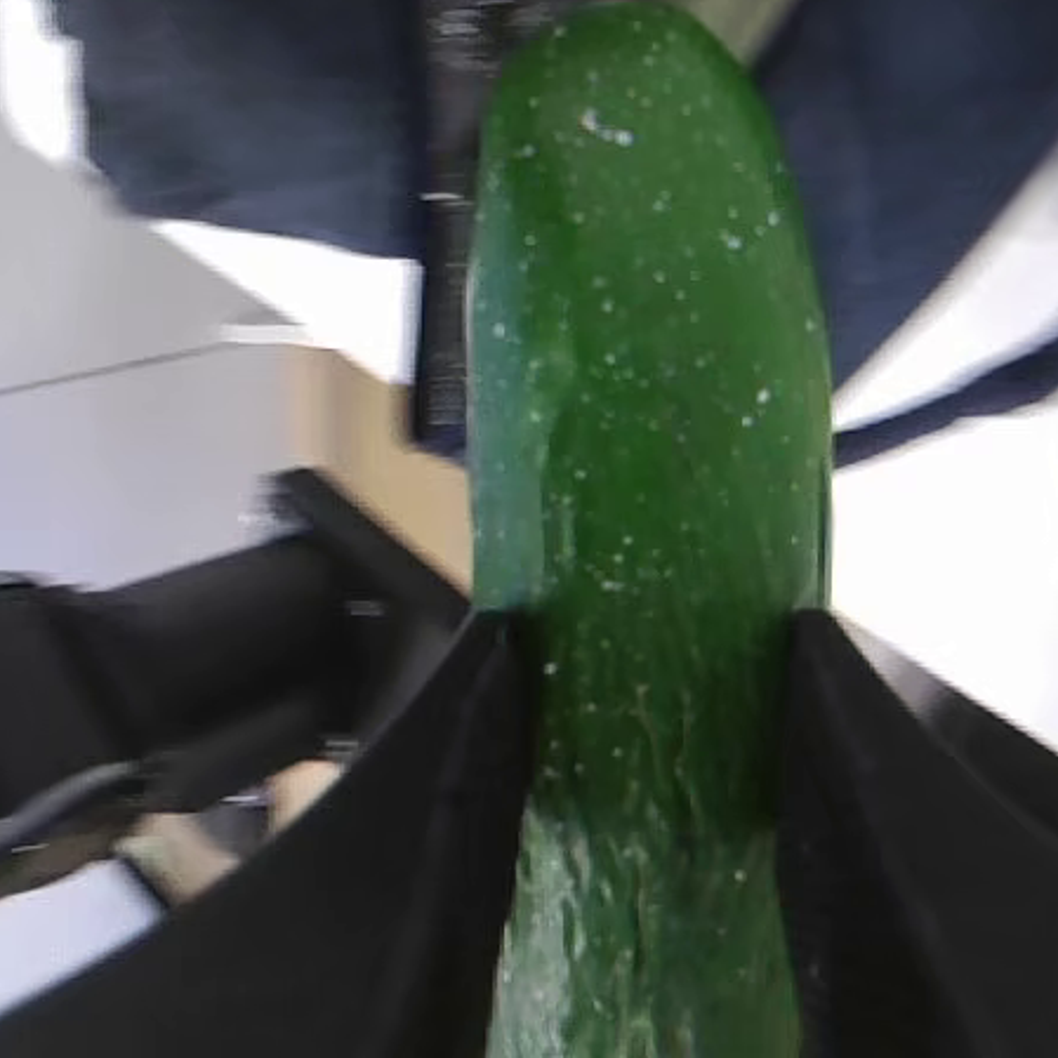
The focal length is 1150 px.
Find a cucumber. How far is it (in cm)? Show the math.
Position in the image: (649, 392)
Opposite edges: (475, 535), (826, 529)
Size in the image = √((826 - 475)² + (535 - 529)²) = 351 px
True size ≈ 3.7 cm
Distance = focal length · true size / size in the image = 1150 · 3.7 / 351 = 12.1 cm
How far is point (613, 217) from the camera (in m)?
0.114
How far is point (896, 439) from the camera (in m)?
0.342
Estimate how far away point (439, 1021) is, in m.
0.072
